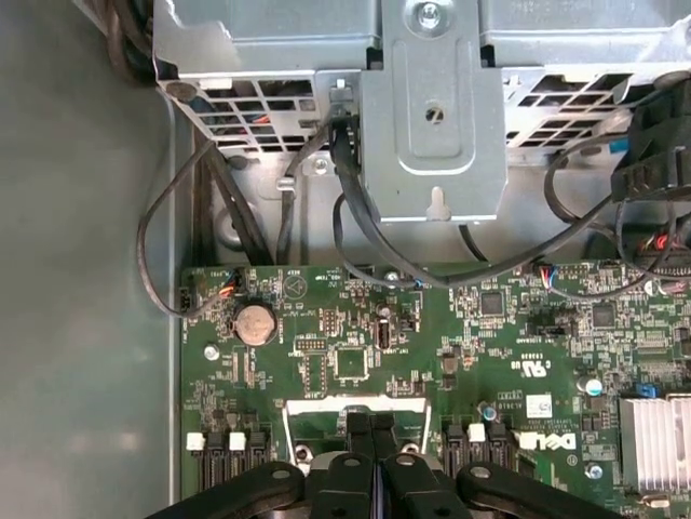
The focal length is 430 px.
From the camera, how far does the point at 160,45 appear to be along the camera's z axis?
149 millimetres

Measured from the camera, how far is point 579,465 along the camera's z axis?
21.6 centimetres

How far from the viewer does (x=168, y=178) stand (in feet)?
0.709

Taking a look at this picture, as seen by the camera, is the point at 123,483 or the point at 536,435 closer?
the point at 123,483

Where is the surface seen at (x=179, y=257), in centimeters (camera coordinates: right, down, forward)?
(-8.5, -0.3, 22.4)

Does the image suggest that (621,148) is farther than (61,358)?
Yes

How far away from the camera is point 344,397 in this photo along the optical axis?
0.721 feet

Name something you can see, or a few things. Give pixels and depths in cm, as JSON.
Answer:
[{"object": "motherboard", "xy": [323, 325], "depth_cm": 22.2}]

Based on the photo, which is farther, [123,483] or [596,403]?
[596,403]

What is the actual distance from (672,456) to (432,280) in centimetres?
14.6

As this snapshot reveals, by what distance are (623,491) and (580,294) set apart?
0.102 metres

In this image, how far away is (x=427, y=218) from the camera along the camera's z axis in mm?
143

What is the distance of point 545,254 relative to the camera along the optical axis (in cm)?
21.2

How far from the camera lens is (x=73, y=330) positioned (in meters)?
0.142

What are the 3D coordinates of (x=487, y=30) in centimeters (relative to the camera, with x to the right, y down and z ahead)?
(5.0, -8.1, 14.8)

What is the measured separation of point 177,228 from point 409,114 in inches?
5.47

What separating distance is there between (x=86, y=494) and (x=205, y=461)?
2.88 inches

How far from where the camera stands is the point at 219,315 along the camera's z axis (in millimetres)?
223
